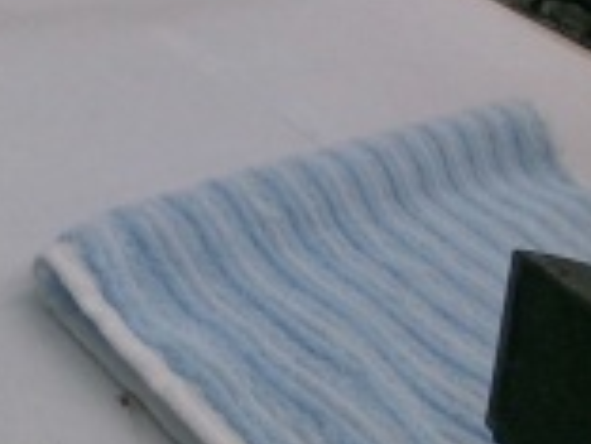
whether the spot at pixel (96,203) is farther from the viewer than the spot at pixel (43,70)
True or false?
False
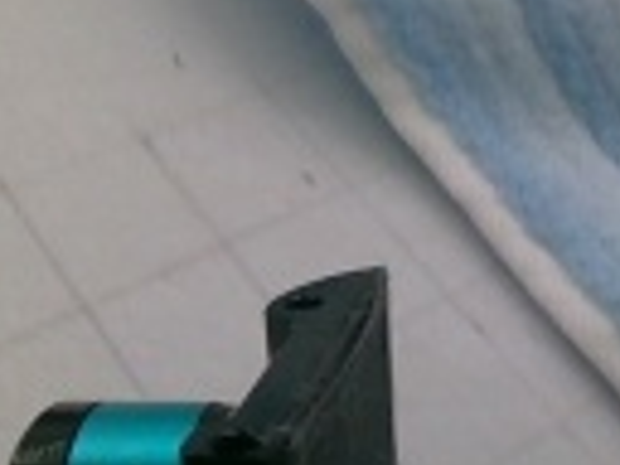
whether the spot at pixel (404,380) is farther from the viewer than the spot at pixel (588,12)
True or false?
False
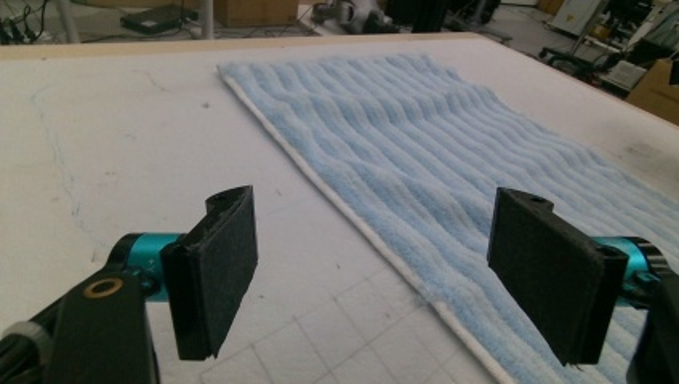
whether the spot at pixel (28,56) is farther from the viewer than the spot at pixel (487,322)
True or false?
True
